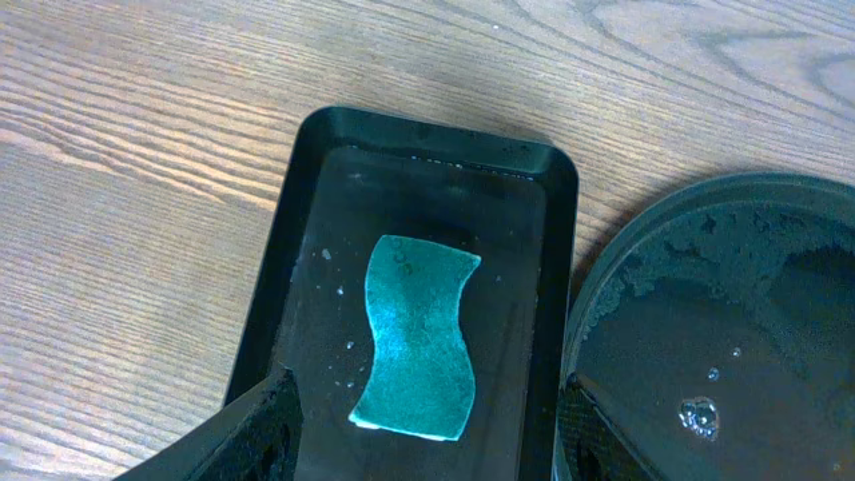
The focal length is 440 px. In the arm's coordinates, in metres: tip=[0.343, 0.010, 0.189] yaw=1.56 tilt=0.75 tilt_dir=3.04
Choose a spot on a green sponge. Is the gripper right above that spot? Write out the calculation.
Green sponge: pixel (417, 400)
Where the gripper would land: (406, 378)
Error right in the picture ≈ 0.007 m
Error up in the picture ≈ -0.012 m
Picture right, in the arm's axes = (cos(yaw), sin(yaw)) = (cos(1.56), sin(1.56)) = (0.011, 1.000)
Picture up, in the arm's axes = (-sin(yaw), cos(yaw)) = (-1.000, 0.011)
Move = error right · picture right + error up · picture up = 0.007 · (0.011, 1.000) + (-0.012) · (-1.000, 0.011) = (0.012, 0.007) m
Goal = tip + move = (0.343, 0.010) + (0.012, 0.007) = (0.355, 0.017) m
Distance to move = √(0.012² + 0.007²) = 0.014 m
Lined up (within 0.02 m)? 0.014 < 0.02, so yes
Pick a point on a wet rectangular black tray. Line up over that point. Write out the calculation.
Wet rectangular black tray: pixel (464, 189)
Where the gripper would land: (406, 378)
Error right in the picture ≈ 0.041 m
Error up in the picture ≈ 0.132 m
Picture right, in the arm's axes = (cos(yaw), sin(yaw)) = (cos(1.56), sin(1.56)) = (0.011, 1.000)
Picture up, in the arm's axes = (-sin(yaw), cos(yaw)) = (-1.000, 0.011)
Move = error right · picture right + error up · picture up = 0.041 · (0.011, 1.000) + 0.132 · (-1.000, 0.011) = (-0.132, 0.042) m
Goal = tip + move = (0.343, 0.010) + (-0.132, 0.042) = (0.211, 0.052) m
Distance to move = √((-0.132)² + 0.042²) = 0.139 m
Lined up before moving (within 0.02 m)? 0.139 ≥ 0.02, so no
